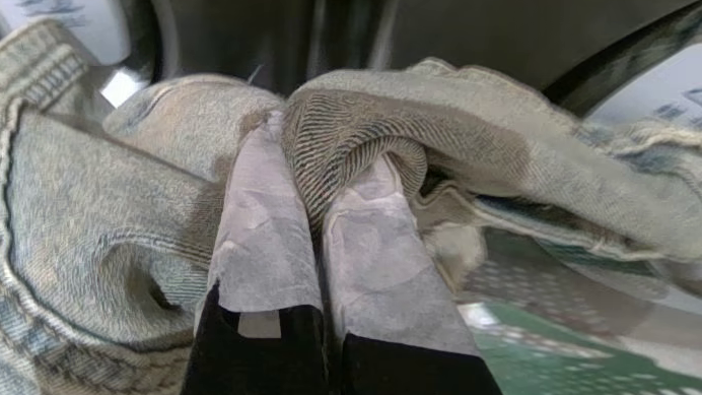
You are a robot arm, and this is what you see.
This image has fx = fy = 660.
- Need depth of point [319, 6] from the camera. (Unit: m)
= 0.298
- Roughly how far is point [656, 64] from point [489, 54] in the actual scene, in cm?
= 6.0
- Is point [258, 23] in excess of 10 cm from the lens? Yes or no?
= yes
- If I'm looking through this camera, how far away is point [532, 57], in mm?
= 267
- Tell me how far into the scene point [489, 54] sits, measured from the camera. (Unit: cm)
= 27.7
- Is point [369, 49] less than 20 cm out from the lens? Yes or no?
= no
